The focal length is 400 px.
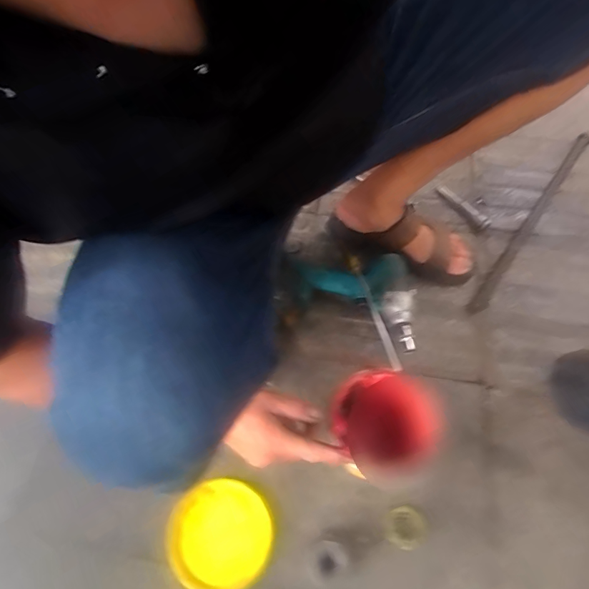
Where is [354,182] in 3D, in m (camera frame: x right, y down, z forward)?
(0.122, -0.225, 0.814)

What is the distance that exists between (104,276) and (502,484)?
537 mm

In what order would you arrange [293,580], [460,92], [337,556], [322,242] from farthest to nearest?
[322,242] > [293,580] > [460,92] > [337,556]

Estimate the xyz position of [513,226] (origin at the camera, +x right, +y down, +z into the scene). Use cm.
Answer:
(40.9, -12.7, 75.4)

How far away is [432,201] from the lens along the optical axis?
2.593 feet

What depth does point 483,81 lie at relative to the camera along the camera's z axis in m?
0.42

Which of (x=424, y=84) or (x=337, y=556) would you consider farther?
(x=424, y=84)

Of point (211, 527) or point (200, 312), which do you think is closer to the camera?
point (200, 312)

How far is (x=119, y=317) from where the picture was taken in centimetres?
24.7

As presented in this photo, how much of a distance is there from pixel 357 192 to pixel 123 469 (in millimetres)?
552

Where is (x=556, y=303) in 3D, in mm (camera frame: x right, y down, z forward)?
(431, 15, 665)

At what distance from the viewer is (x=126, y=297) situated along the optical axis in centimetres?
25.4

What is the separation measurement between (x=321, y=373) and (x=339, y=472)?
139 mm

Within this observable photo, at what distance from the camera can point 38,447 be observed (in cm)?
76.7

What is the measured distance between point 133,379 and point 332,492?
0.39 metres

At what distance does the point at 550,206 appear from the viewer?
77.4 centimetres

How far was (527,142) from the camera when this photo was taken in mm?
860

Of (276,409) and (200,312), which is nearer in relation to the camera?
(200,312)

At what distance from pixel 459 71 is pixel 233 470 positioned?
52.8 cm

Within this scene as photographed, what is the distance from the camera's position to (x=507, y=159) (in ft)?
2.75

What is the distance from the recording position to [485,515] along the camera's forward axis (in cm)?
50.4

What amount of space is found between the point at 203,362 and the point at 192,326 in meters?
0.03

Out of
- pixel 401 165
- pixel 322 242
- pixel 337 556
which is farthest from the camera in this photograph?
pixel 322 242
